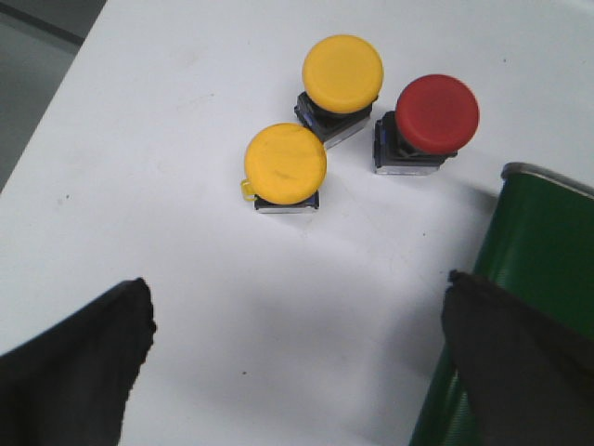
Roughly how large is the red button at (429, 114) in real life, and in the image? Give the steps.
True size ≈ 3.8 cm
Opposite edges: (395, 114), (478, 114)
Size in pixels = 478 − 395 = 83 px
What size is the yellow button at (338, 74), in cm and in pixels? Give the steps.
True size ≈ 3.7 cm
Opposite edges: (303, 74), (382, 74)
Size in pixels = 382 − 303 = 79 px
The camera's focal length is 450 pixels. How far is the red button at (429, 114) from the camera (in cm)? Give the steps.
Depth = focal length × true size ÷ size in pixels = 450 × 3.8 ÷ 83 = 20.6 cm
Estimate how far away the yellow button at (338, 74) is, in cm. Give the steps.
Depth = focal length × true size ÷ size in pixels = 450 × 3.7 ÷ 79 = 21.1 cm
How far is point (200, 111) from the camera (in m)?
0.286
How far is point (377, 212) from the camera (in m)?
0.276
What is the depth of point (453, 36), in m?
0.296
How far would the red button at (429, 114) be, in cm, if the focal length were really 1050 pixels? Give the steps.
Depth = focal length × true size ÷ size in pixels = 1050 × 3.8 ÷ 83 = 48.1 cm
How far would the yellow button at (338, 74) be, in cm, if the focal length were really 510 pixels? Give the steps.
Depth = focal length × true size ÷ size in pixels = 510 × 3.7 ÷ 79 = 23.9 cm
